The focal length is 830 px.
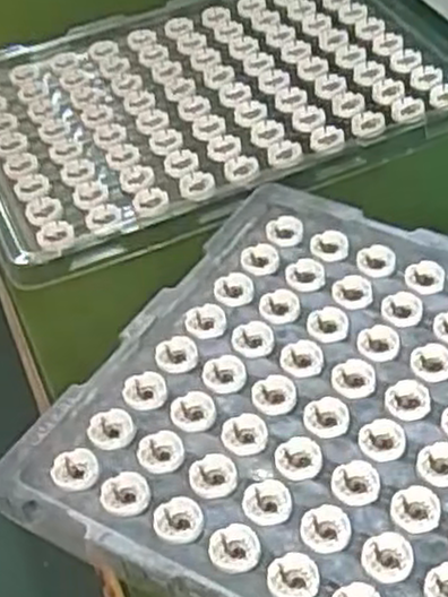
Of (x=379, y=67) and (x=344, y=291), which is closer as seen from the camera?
(x=344, y=291)

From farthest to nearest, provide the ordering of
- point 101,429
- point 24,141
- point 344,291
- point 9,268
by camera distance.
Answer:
point 24,141
point 9,268
point 344,291
point 101,429

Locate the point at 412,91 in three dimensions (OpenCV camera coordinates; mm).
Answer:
(135, -146, 607)

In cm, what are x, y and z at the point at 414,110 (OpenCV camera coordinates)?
(13.2, -12.8, 58.5)

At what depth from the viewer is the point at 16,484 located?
1.320 feet

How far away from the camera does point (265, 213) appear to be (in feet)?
1.73

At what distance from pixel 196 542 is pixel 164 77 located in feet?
1.31

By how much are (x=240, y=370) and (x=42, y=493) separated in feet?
0.38

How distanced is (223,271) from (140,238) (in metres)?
0.07

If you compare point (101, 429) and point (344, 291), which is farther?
point (344, 291)

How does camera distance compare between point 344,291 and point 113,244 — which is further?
point 113,244

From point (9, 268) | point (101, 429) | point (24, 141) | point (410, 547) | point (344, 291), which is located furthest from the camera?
point (24, 141)

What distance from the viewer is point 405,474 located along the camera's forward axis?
1.239ft

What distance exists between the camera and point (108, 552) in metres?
0.37

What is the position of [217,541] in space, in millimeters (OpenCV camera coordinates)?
(-3, 109, 367)

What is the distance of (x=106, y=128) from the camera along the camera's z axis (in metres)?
0.62

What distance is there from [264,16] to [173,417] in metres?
0.40

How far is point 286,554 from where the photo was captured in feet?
1.16

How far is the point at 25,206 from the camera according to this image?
1.851 ft

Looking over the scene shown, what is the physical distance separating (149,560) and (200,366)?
0.12 metres

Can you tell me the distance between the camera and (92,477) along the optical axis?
406 millimetres

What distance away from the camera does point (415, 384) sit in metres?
0.41

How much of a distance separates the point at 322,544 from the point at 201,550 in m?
0.06
